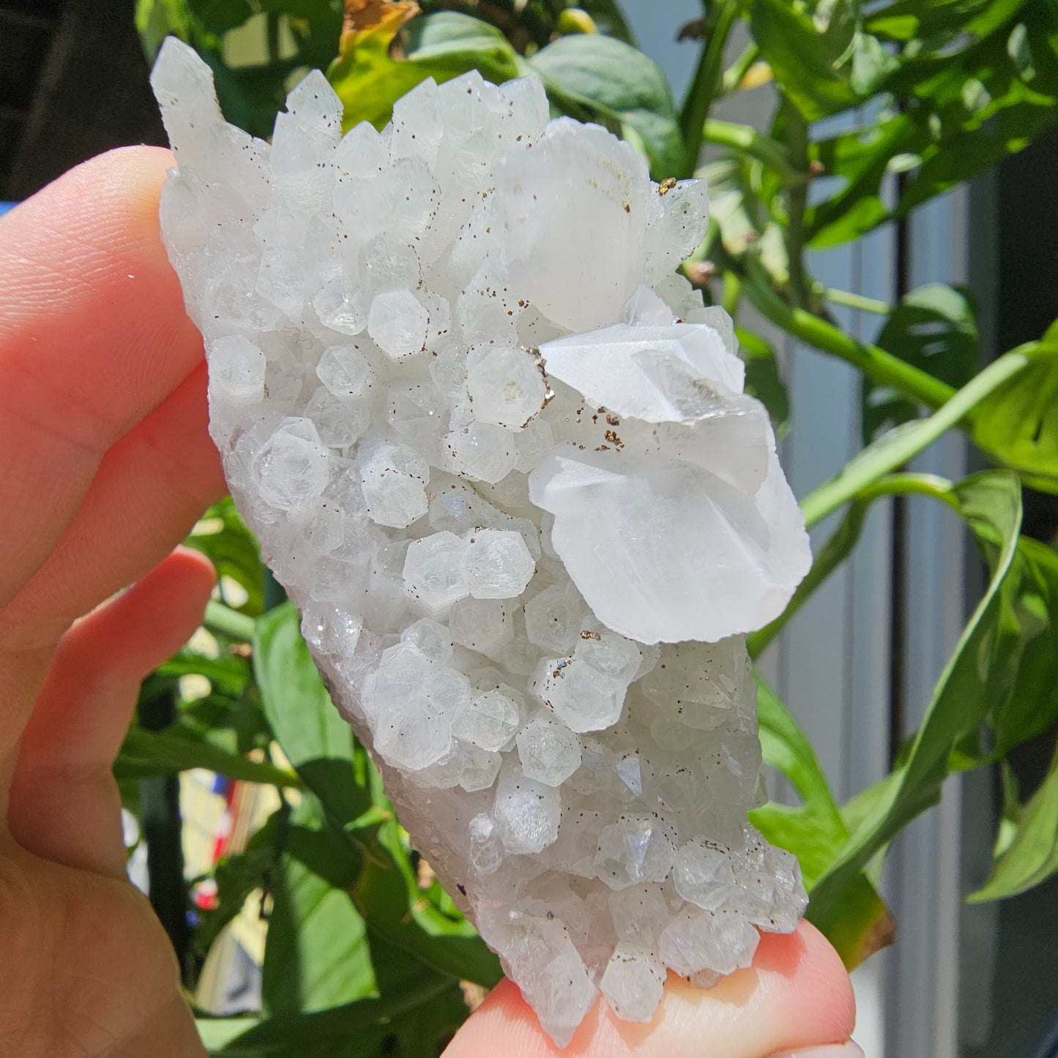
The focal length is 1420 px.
How wide is the green stem @ x=907, y=440, for grasping purposes (centimeters)? Number only.
0.6
